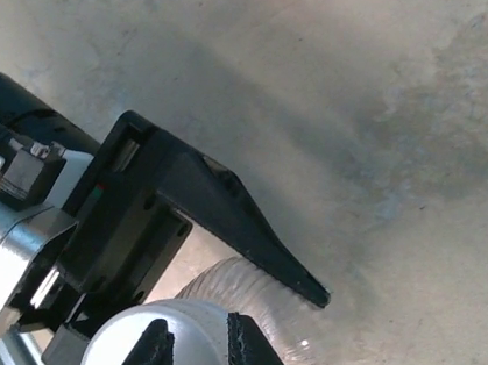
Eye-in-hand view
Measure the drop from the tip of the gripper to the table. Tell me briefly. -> To bring its tips level with the table, the hand must descend 208 mm.
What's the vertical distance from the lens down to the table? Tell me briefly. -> The lens's height over the table is 300 mm.
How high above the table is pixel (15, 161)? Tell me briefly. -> Relative to the table, the height of pixel (15, 161) is 212 mm.
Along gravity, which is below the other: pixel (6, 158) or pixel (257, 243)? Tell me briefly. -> The one that's lower is pixel (257, 243).
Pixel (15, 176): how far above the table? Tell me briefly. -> Measured up from the table, pixel (15, 176) is at 212 mm.
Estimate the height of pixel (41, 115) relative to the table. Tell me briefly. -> Relative to the table, the height of pixel (41, 115) is 144 mm.
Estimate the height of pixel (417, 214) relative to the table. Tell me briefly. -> Pixel (417, 214) is 0 mm above the table.
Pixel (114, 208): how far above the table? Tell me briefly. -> Pixel (114, 208) is 157 mm above the table.
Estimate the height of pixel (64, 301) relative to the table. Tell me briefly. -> Pixel (64, 301) is 141 mm above the table.
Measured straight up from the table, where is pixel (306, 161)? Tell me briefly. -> Measured up from the table, pixel (306, 161) is at 0 mm.
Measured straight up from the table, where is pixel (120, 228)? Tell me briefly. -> Relative to the table, the height of pixel (120, 228) is 155 mm.
